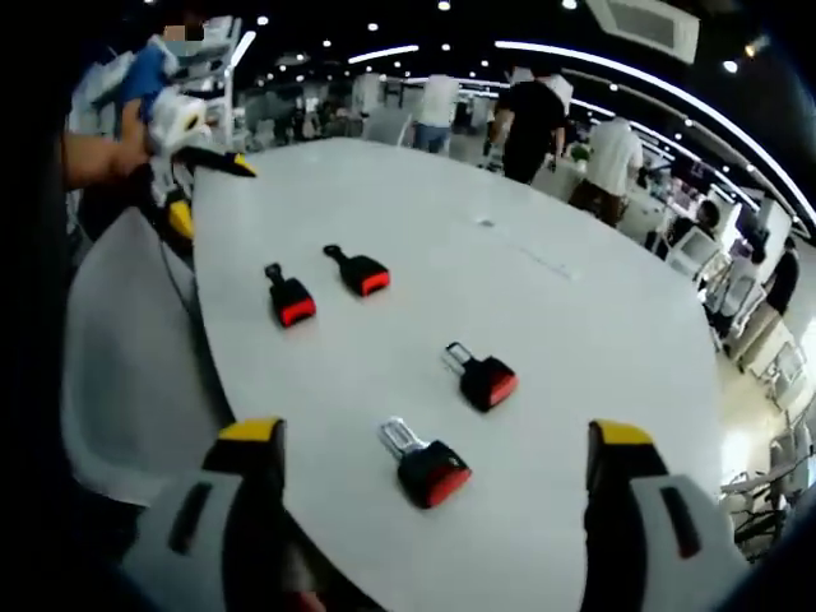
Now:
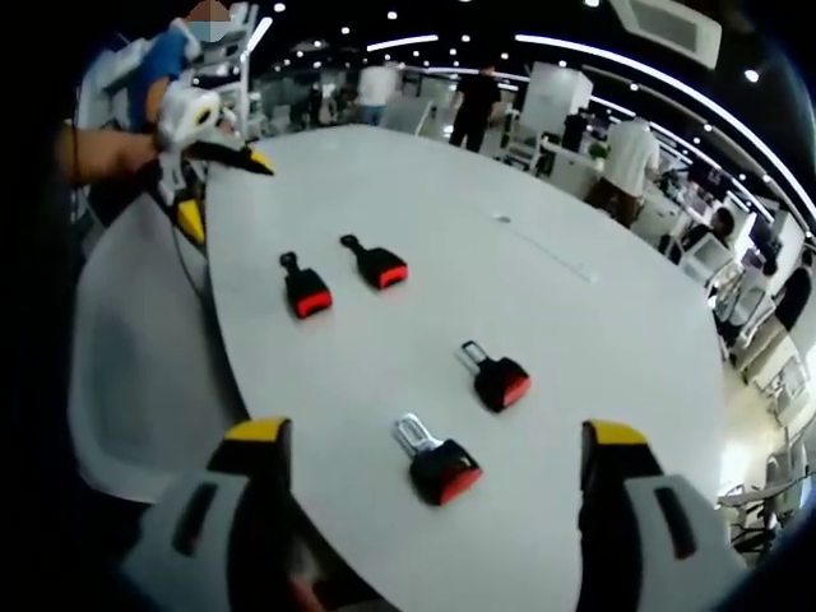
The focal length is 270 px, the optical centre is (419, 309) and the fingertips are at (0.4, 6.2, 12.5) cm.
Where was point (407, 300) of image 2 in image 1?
[390, 305]
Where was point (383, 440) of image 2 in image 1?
[370, 444]
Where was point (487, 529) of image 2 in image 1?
[480, 531]
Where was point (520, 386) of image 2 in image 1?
[507, 385]
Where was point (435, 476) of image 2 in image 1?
[424, 479]
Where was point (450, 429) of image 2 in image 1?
[437, 430]
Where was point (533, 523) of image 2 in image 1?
[527, 523]
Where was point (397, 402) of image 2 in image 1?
[383, 407]
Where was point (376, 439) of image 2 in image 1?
[363, 443]
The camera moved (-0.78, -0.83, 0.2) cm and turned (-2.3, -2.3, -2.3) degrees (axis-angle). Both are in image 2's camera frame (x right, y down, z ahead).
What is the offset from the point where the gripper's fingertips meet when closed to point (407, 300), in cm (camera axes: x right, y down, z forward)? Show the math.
Same point in image 1: (390, 305)
Lens distortion: small
Corrected for the turn = (390, 305) rotated by (2.3, 2.3, 2.3) degrees = (401, 293)
Parallax in y = 293 - 300 = -7 px, too small to triangulate
Depth ≈ 36.8 cm
Right of the camera = (x - centre x) * depth / focal length = (407 - 419) * 36.8 / 270 = -1.6 cm
Down from the camera = (y - centre y) * depth / focal length = (300 - 309) * 36.8 / 270 = -1.2 cm
Offset = (right, down, depth) - fingertips = (-1.6, -1.2, 36.8) - (0.4, 6.2, 12.5) = (-2.0, -7.4, 24.3) cm
Would closing now pinch that exact spot? no
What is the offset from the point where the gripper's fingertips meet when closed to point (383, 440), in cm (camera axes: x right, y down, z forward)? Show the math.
Same point in image 1: (370, 444)
Lens distortion: too large to triangulate
Depth ≈ 23.1 cm
Right of the camera ≈ -3.4 cm
Down from the camera ≈ 12.3 cm
Offset = (right, down, depth) - fingertips = (-3.4, 12.3, 23.1) - (0.4, 6.2, 12.5) = (-3.8, 6.1, 10.6) cm
Would closing now pinch that exact spot? no
